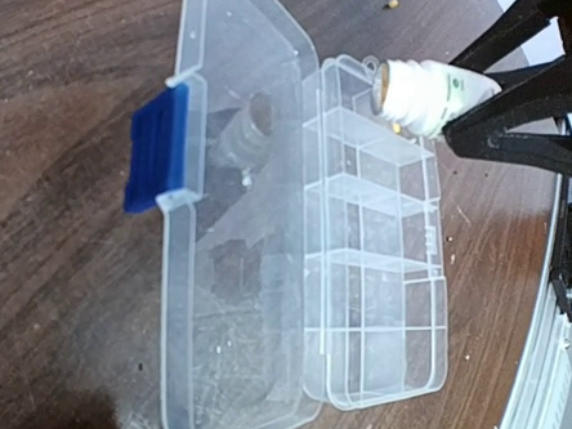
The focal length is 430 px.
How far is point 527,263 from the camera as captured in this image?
12.02 inches

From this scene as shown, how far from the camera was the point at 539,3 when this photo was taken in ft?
0.429

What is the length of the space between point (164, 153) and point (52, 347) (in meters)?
0.056

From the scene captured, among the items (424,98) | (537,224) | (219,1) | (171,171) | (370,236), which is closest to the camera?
(171,171)

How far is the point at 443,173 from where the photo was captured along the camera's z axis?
23.2cm

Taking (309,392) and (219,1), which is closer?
(219,1)

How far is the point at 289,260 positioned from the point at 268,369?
33mm

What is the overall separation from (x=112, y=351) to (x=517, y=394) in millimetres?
277

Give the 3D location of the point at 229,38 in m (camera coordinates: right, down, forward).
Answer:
(-0.014, -0.046, 0.105)

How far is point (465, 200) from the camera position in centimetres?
24.5

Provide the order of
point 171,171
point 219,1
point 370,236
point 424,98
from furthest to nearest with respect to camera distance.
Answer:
point 370,236 → point 424,98 → point 219,1 → point 171,171

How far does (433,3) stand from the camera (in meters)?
0.290

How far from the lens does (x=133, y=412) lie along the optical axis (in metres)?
0.100

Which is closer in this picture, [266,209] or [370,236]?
[266,209]

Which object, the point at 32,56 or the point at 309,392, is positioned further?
the point at 309,392

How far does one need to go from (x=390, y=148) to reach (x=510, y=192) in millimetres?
187

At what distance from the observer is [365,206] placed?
0.166 metres

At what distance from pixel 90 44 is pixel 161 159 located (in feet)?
0.205

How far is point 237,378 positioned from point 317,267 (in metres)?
0.048

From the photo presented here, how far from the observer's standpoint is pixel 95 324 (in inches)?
3.90

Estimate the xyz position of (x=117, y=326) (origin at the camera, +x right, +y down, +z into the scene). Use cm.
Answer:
(-4.3, 2.9, 10.3)

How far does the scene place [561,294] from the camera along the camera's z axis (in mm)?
344

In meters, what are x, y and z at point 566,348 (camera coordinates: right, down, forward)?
(0.273, 0.123, 0.346)
